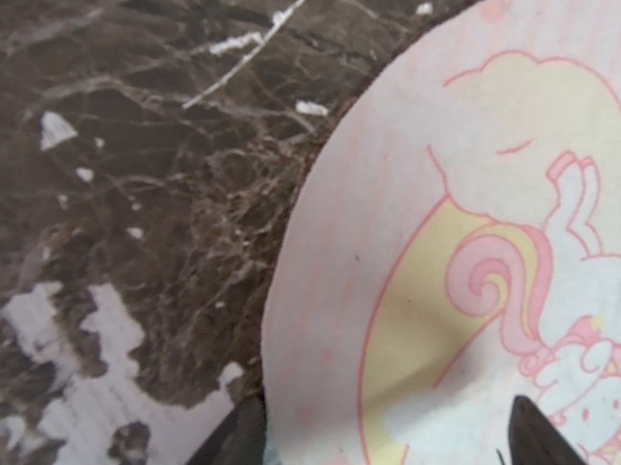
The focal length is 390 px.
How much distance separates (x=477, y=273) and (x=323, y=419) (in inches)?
2.12

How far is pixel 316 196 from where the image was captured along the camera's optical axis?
3.60 inches

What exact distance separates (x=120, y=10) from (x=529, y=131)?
0.093 m

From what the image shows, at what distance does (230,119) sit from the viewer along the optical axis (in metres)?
0.087

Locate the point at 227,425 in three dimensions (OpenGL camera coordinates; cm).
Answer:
(-1.6, -3.8, -9.2)

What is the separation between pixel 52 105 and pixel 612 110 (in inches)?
5.06

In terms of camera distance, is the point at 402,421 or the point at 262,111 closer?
the point at 262,111

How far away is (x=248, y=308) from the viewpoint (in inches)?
3.87

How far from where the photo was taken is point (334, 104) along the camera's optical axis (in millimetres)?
86

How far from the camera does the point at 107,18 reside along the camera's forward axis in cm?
8.1

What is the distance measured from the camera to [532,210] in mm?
94

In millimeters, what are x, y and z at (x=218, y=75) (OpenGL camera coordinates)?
(-18, 31, -84)

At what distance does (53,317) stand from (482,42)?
110 mm

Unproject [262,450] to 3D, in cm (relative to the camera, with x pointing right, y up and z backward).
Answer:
(-1.0, -4.9, -10.3)

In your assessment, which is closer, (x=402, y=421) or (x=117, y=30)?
(x=117, y=30)

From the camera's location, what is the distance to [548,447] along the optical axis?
0.071m

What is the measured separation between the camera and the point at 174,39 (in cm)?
8.2

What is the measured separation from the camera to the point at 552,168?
0.298 ft

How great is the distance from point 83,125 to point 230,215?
3.2cm

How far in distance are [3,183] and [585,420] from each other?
0.531ft
